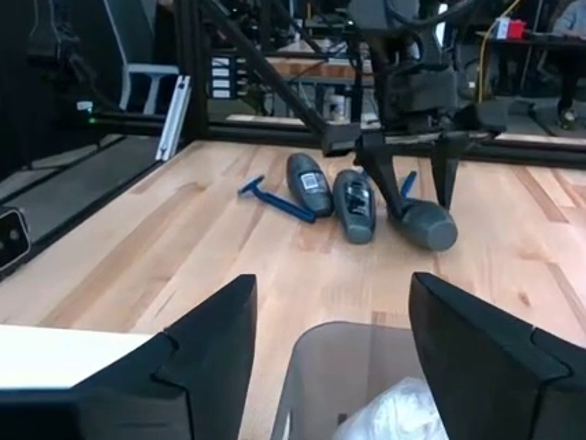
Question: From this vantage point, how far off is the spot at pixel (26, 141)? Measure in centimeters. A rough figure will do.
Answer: 289 centimeters

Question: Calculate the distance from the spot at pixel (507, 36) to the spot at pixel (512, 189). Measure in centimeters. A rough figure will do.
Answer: 364 centimeters

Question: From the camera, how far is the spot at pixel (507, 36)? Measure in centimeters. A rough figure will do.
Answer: 360 centimeters

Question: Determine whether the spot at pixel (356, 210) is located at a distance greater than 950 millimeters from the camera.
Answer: No

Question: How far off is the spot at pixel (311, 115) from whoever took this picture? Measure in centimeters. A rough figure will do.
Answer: 72 centimeters

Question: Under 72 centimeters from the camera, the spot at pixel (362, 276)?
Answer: Yes

